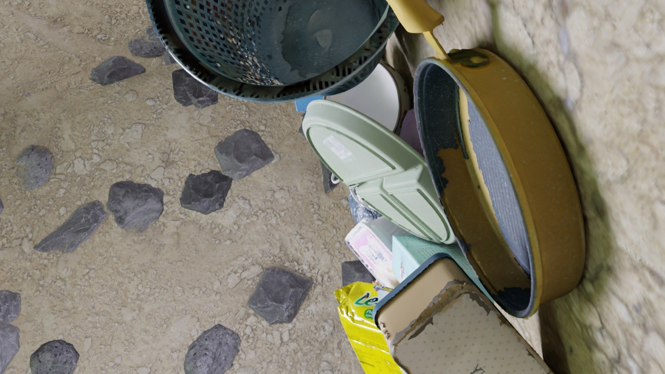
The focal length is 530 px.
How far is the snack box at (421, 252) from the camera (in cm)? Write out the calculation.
Edge pixels: (392, 237), (494, 301)
True size across the line of sight ≈ 13.8 cm
Apparent size = √((494 - 392)² + (301 - 237)²) = 120 px
Depth = focal length · true size / apparent size = 530 · 13.8 / 120 = 61.0 cm
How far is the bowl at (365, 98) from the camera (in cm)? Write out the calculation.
Edge pixels: (325, 96), (398, 133)
True size across the line of sight ≈ 9.9 cm
Apparent size = √((398 - 325)² + (133 - 96)²) = 82 px
Depth = focal length · true size / apparent size = 530 · 9.9 / 82 = 64.0 cm
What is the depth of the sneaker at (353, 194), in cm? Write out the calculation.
Edge pixels: (322, 140), (392, 169)
True size across the line of sight ≈ 11.4 cm
Apparent size = √((392 - 322)² + (169 - 140)²) = 76 px
Depth = focal length · true size / apparent size = 530 · 11.4 / 76 = 79.5 cm
